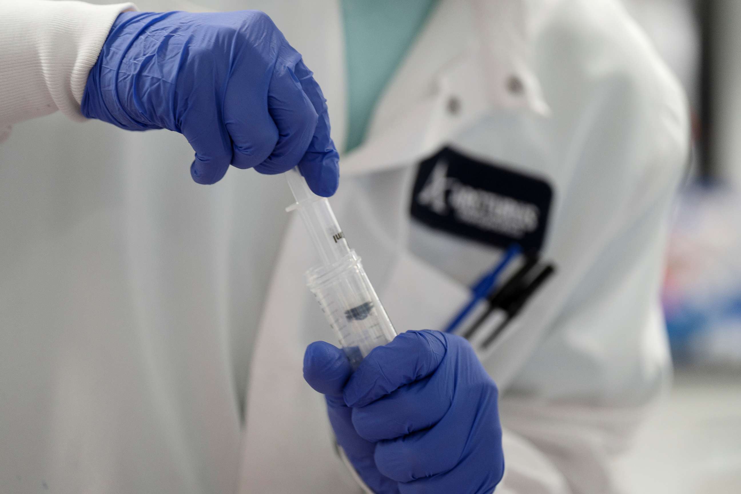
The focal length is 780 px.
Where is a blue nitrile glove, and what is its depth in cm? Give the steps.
Position in the image: (217, 93)
Edge pixels: (104, 46), (333, 143)
Size in pixels = sqrt((333 - 104)^2 + (143 - 46)^2) = 249 px
Actual size ≈ 12.5 cm
Depth = focal length * actual size / size in pixels = 780 * 12.5 / 249 = 39.2 cm
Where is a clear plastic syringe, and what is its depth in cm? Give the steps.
Position in the image: (339, 278)
Edge pixels: (295, 168), (369, 352)
Size in pixels = sqrt((369 - 295)^2 + (352 - 168)^2) = 198 px
Actual size ≈ 10.7 cm
Depth = focal length * actual size / size in pixels = 780 * 10.7 / 198 = 42.2 cm
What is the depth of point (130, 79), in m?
0.388
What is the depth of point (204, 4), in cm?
51.1
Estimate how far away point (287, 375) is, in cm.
53.3
